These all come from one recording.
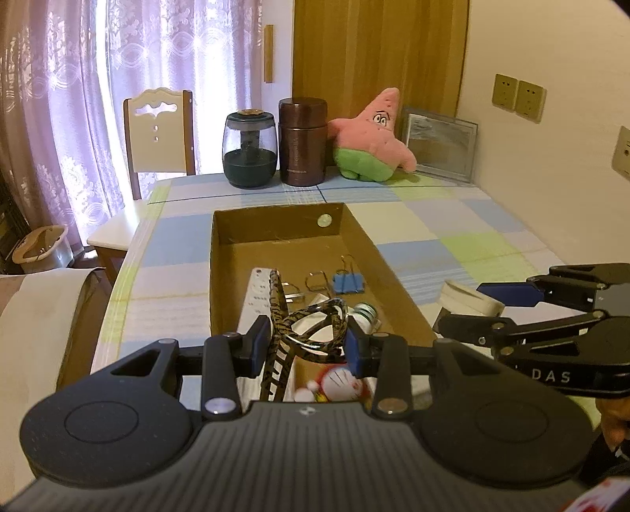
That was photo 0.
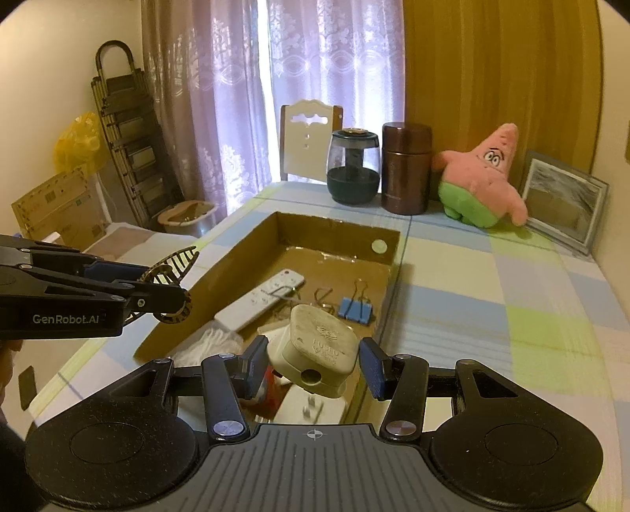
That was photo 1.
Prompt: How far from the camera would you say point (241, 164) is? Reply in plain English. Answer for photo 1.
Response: The camera is 68 in from point (241, 164).

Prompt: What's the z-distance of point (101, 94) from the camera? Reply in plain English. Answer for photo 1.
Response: About 52 in from the camera.

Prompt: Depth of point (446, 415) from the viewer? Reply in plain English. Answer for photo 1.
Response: The depth is 9 in.

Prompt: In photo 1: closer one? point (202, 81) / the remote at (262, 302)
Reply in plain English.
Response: The remote at (262, 302) is nearer the lens.

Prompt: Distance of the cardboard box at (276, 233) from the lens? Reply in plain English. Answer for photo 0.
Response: The camera is 19 in from the cardboard box at (276, 233).

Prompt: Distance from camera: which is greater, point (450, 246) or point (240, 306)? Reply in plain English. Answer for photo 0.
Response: Point (450, 246) is the farther one.

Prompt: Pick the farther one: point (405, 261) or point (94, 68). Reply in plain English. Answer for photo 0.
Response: Point (94, 68) is deeper.

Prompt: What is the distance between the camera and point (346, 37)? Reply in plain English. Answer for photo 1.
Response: I'd estimate 45 in.

